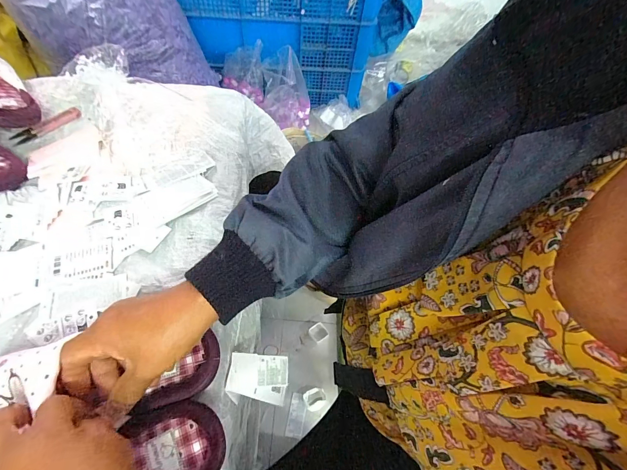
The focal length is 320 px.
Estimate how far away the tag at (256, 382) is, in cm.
41.3
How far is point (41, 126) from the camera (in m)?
0.485
